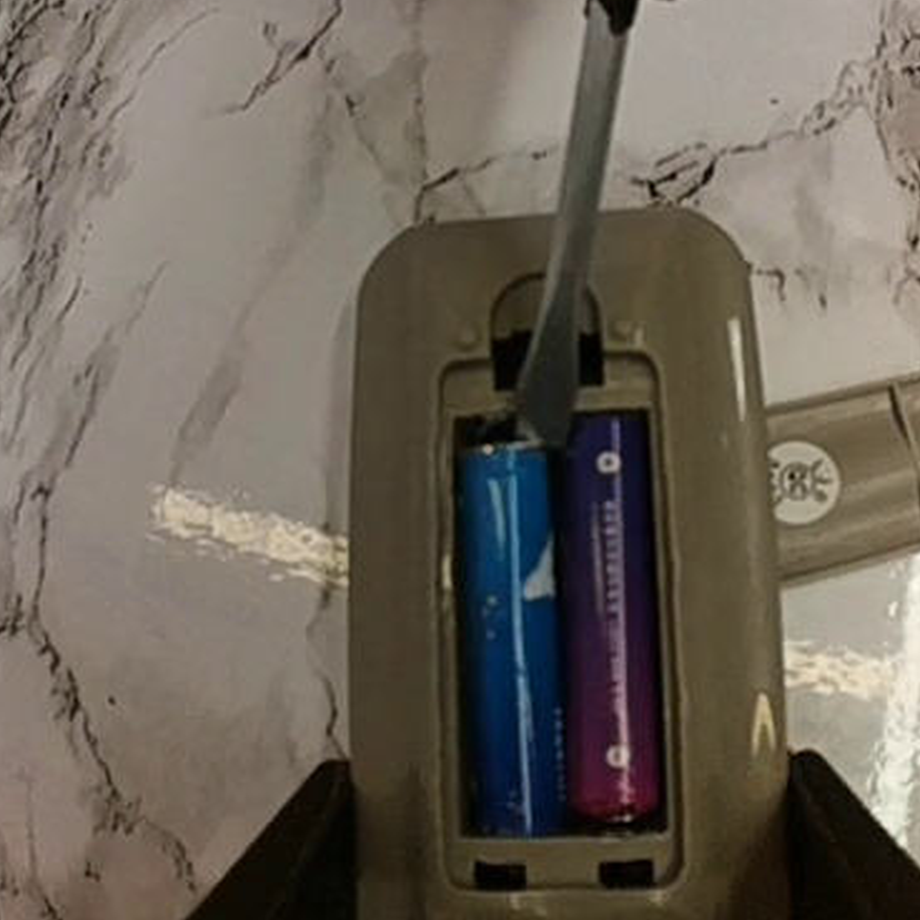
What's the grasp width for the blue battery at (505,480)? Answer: Approx. 10mm
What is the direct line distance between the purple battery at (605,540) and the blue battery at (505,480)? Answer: Approx. 12mm
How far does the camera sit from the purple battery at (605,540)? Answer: Approx. 88mm
